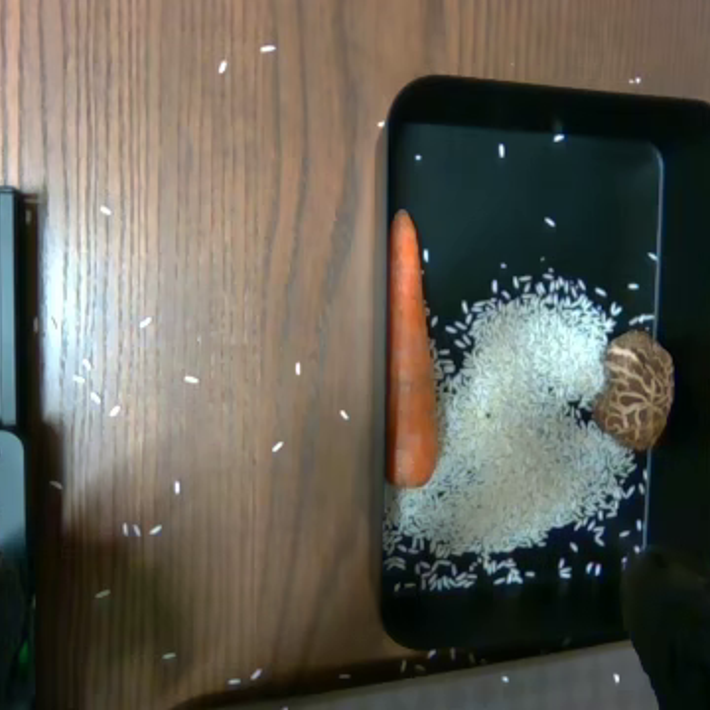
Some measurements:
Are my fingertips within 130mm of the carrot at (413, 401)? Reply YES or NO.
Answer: NO
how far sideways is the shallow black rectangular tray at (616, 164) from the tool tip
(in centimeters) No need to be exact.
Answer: right 16
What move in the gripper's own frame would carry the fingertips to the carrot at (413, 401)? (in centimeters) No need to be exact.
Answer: right 4, then down 8, then forward 20
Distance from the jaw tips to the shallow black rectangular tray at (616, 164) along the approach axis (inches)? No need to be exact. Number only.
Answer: 11
